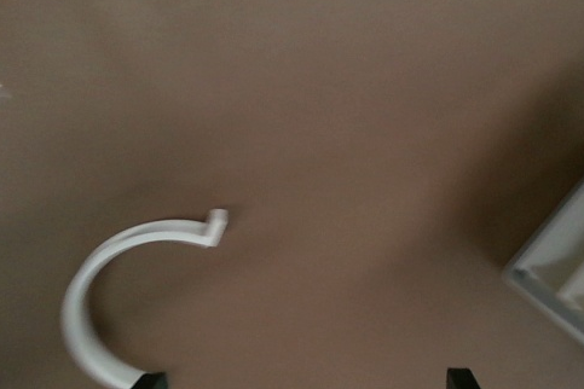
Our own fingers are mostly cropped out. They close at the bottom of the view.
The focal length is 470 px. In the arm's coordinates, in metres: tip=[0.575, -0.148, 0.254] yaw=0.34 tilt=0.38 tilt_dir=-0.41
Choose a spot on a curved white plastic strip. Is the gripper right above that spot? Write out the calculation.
Curved white plastic strip: pixel (92, 356)
Going straight down, the gripper lands at: (242, 179)
Error right in the picture ≈ -0.138 m
Error up in the picture ≈ -0.136 m
Picture right, in the arm's axes = (cos(yaw), sin(yaw)) = (cos(0.34), sin(0.34)) = (0.943, 0.333)
Picture up, in the arm's axes = (-sin(yaw), cos(yaw)) = (-0.333, 0.943)
Move = error right · picture right + error up · picture up = -0.138 · (0.943, 0.333) + (-0.136) · (-0.333, 0.943) = (-0.085, -0.174) m
Goal = tip + move = (0.575, -0.148) + (-0.085, -0.174) = (0.490, -0.322) m
Distance to move = √((-0.085)² + (-0.174)²) = 0.194 m
Lined up (within 0.02 m)? 0.194 ≥ 0.02, so no
